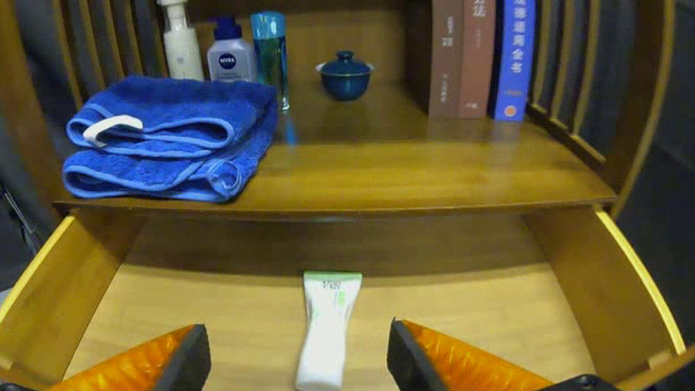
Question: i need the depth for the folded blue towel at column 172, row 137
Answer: 27.7 centimetres

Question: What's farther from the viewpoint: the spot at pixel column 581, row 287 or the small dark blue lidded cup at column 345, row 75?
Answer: The small dark blue lidded cup at column 345, row 75

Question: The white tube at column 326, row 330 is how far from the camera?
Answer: 28.8 centimetres

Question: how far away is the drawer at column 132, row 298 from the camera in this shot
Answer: 31.8 centimetres

